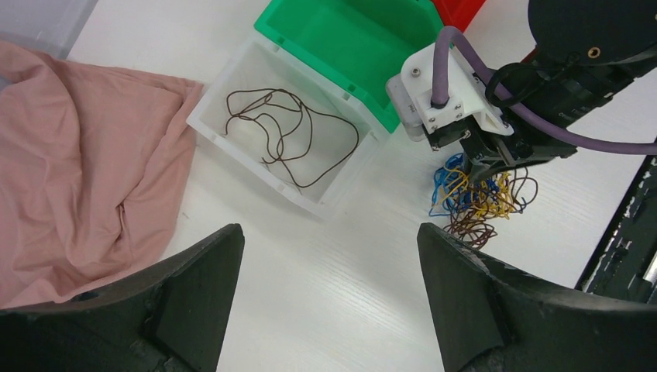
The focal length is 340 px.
**Question:** what depth is the pink cloth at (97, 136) at
(Unit: cm) Number only.
**Answer:** 42.7

**Question:** In the left-right direction, how far is the pink cloth from the fingers, in cm? Number only. Use signs: + is left.
**Answer:** 30.1

**Question:** Quick check: fingertips to the white bin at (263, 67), along the approach axis, how far, in cm? Number only.
**Answer:** 26.6

